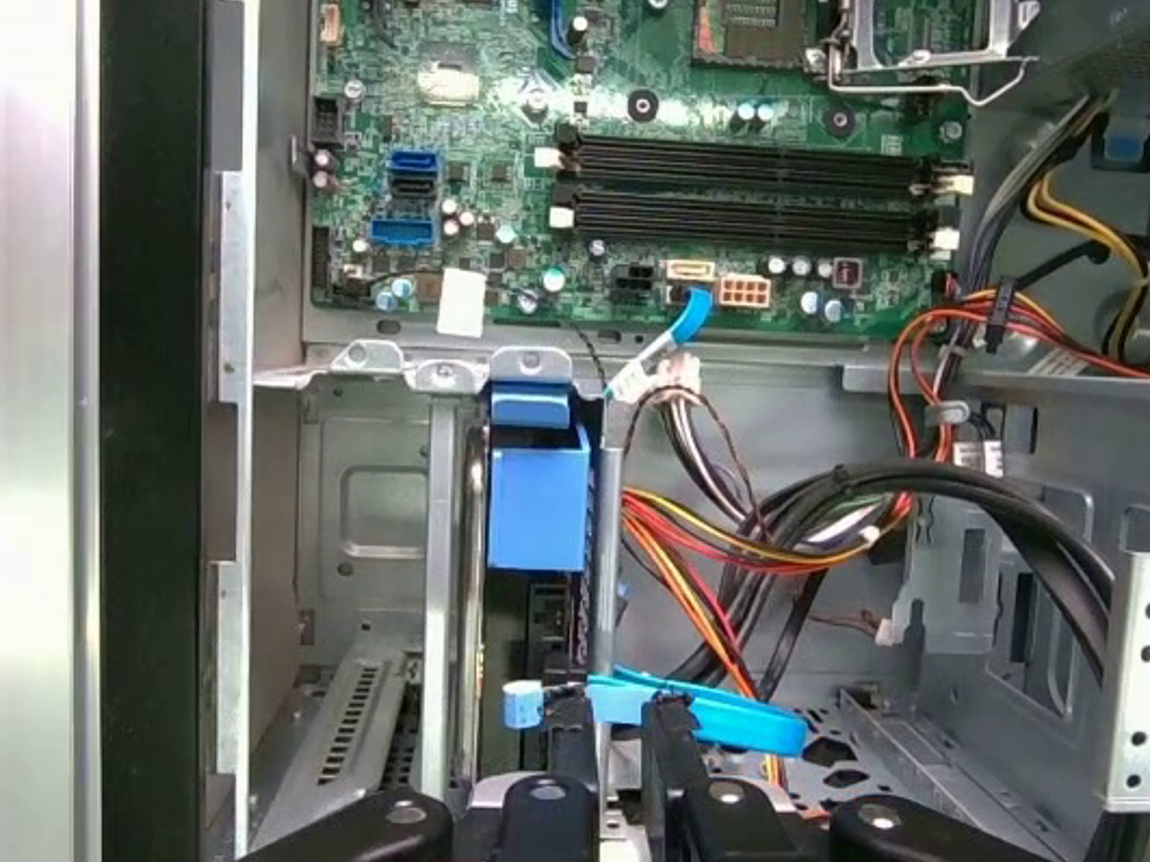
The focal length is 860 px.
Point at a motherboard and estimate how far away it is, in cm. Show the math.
Position in the image: (575, 107)
Edges: (313, 102), (965, 115)
Span in the image = sqrt((965 - 313)^2 + (115 - 102)^2) = 652 px
Real span ≈ 24.4 cm
Distance from the camera = focal length * real span / span in the image = 860 * 24.4 / 652 = 32.2 cm
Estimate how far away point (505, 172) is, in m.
0.314
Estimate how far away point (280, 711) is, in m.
0.285
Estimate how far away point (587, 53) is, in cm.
31.6
